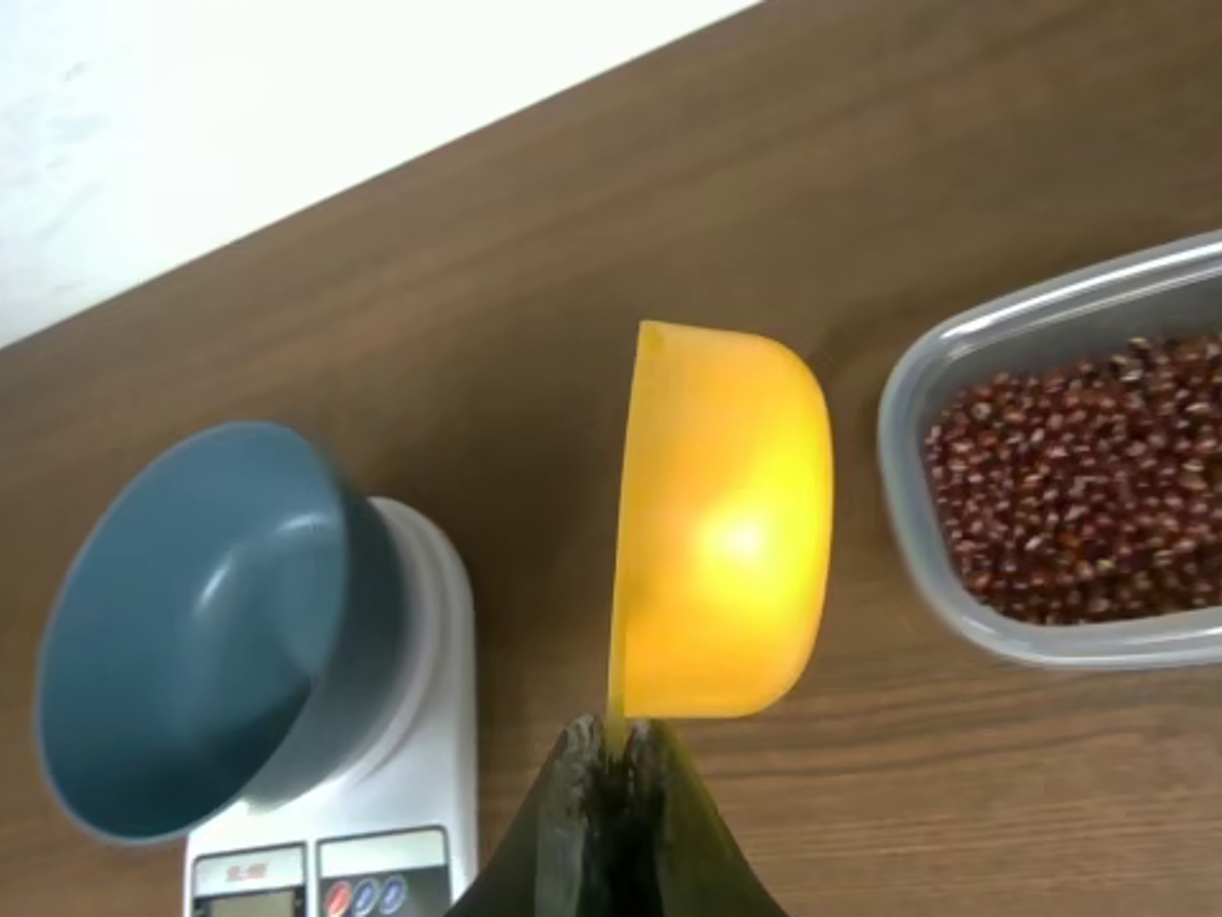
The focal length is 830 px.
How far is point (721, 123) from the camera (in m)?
0.45
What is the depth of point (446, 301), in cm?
48.9
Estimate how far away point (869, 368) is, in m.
0.36
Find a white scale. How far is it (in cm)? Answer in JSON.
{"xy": [362, 852], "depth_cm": 34.5}
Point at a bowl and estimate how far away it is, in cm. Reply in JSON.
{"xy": [225, 625], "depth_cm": 40.0}
